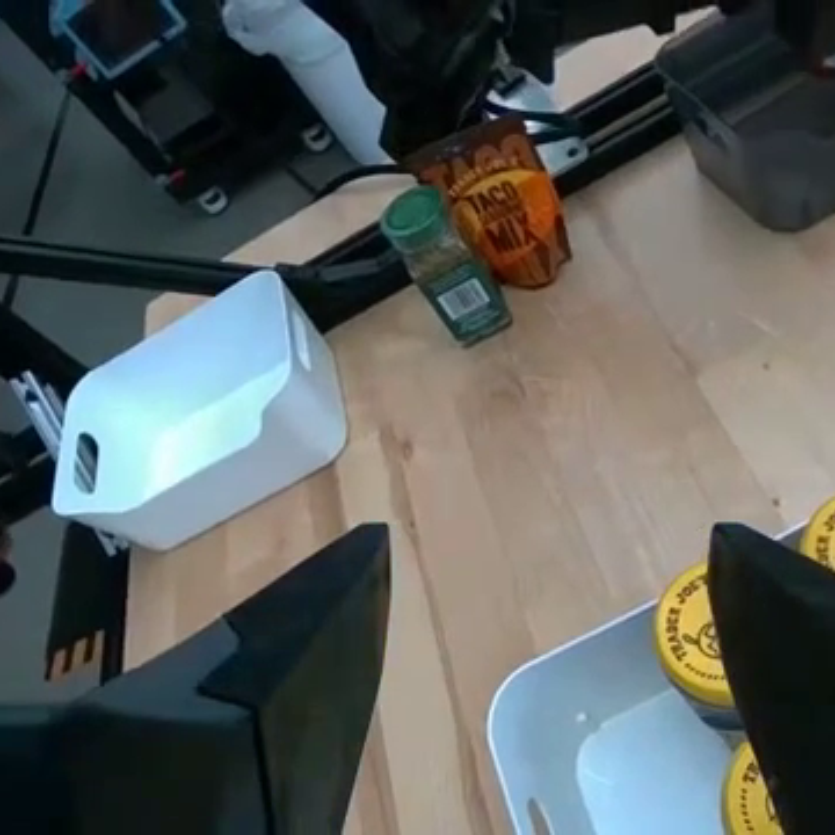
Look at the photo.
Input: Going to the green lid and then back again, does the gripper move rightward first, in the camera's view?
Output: no
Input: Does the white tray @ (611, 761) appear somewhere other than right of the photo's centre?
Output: no
